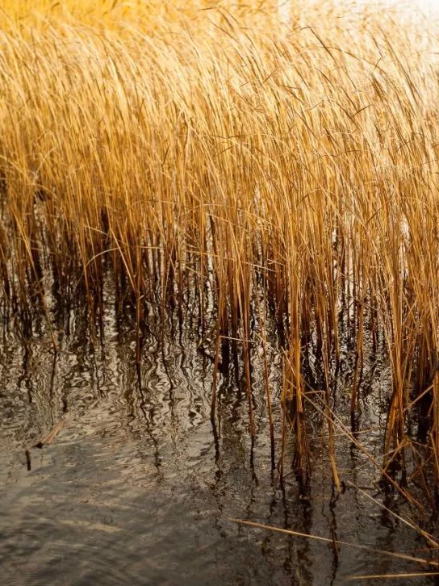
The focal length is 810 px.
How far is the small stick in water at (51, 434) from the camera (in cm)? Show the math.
Edges: (33, 449), (65, 420)
True span: about 14.5 cm
Apparent span = sqrt((65 - 33)^2 + (449 - 420)^2) = 43 px
Depth = focal length * true span / apparent span = 810 * 14.5 / 43 = 273.1 cm
